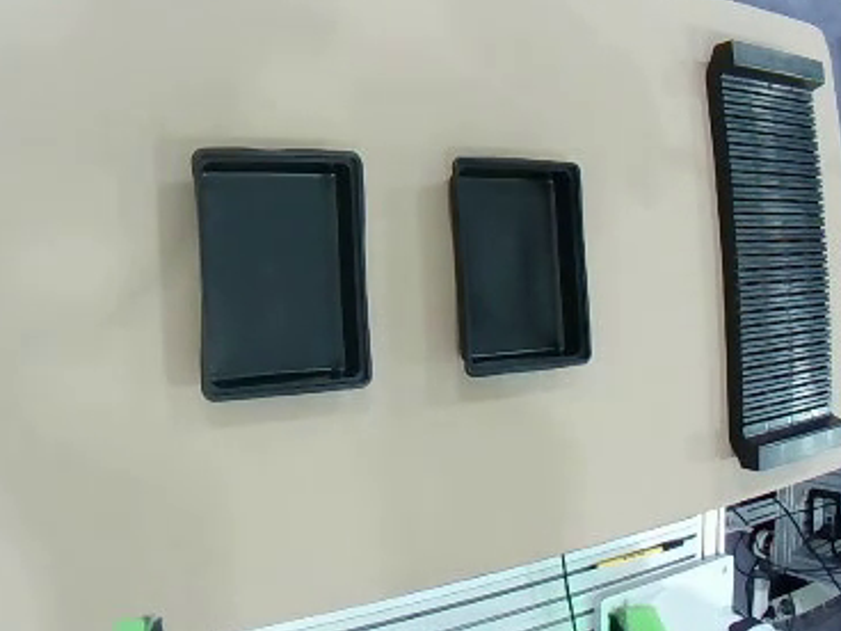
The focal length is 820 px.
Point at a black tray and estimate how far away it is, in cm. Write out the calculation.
Position in the image: (282, 216)
Opposite edges: (276, 151), (286, 393)
Size in the image = √((286 - 276)² + (393 - 151)²) = 242 px
Real size ≈ 18.9 cm
Distance = focal length × real size / size in the image = 820 × 18.9 / 242 = 64.0 cm
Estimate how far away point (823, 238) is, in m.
0.92
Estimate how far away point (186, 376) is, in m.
0.63
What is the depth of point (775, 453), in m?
0.86
